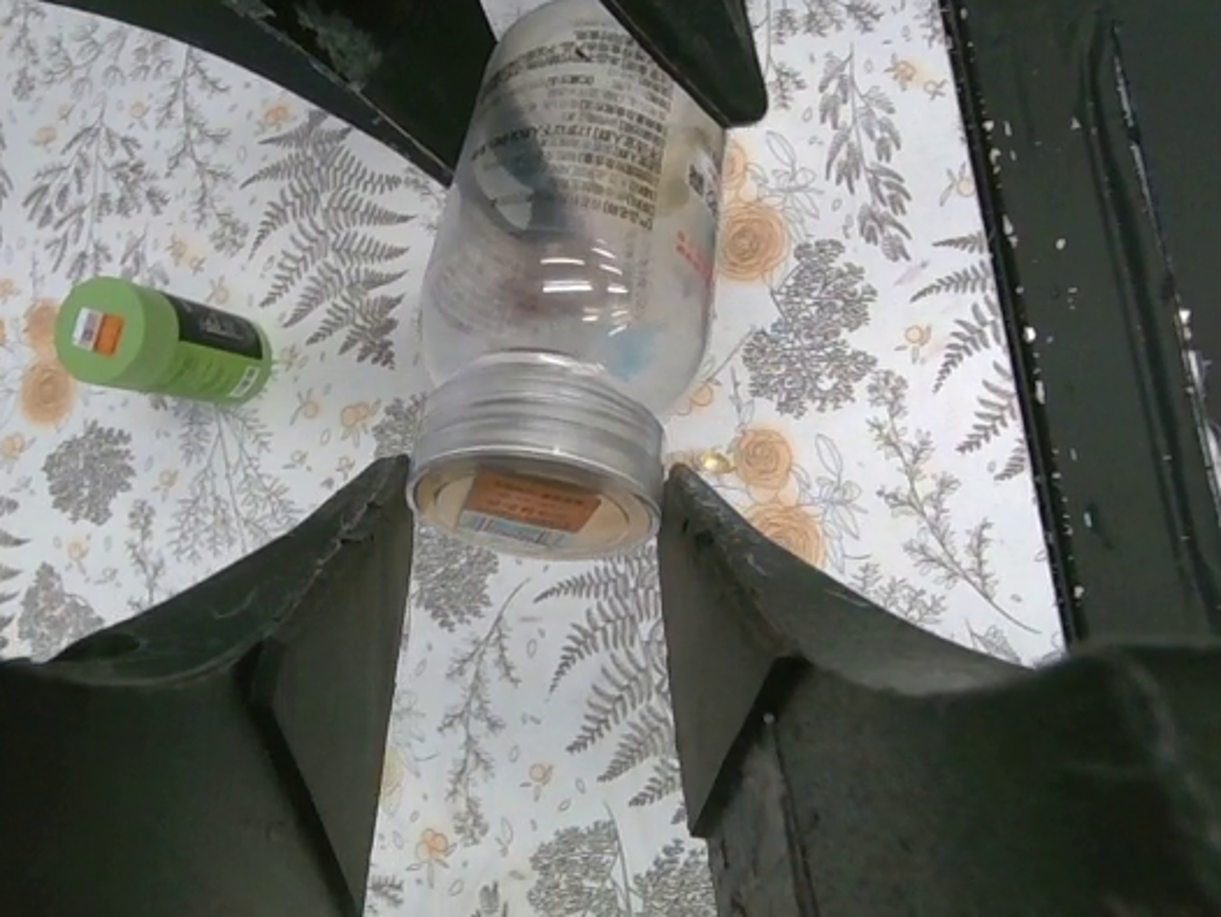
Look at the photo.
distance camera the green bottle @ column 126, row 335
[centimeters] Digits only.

40.2

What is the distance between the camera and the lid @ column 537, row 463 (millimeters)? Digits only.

125

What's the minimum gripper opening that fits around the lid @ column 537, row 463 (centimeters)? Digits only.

3.6

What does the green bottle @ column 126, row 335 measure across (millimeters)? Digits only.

48

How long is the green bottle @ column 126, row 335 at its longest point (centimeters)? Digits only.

11.1

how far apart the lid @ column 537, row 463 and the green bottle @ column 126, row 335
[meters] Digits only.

0.335

